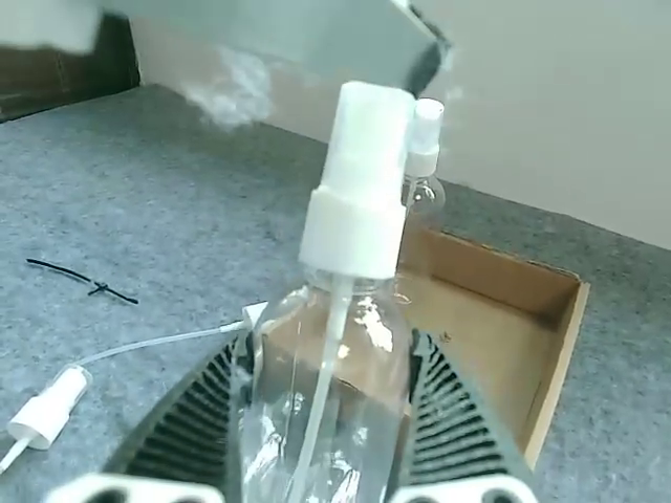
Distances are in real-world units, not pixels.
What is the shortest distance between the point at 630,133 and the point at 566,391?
23.4cm

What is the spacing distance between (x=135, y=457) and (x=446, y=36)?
44.9 centimetres

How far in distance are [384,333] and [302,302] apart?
2.1cm

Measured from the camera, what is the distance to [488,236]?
1.386 ft

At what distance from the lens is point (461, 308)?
34.2 centimetres

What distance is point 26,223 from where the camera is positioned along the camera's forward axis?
0.41 metres

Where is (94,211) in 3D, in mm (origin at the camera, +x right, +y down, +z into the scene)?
(-229, -37, 430)

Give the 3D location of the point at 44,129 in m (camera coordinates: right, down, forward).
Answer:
(-0.367, -0.149, 0.574)

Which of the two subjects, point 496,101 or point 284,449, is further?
point 496,101

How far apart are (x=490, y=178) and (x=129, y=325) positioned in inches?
13.98

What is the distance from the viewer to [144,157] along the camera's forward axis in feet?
1.72

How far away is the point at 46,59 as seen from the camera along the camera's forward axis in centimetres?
62.7

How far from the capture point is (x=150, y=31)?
65.9 centimetres

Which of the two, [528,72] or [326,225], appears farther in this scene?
[528,72]

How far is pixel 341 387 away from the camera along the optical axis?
4.36 inches

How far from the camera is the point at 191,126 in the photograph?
598mm

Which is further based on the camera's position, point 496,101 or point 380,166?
point 496,101
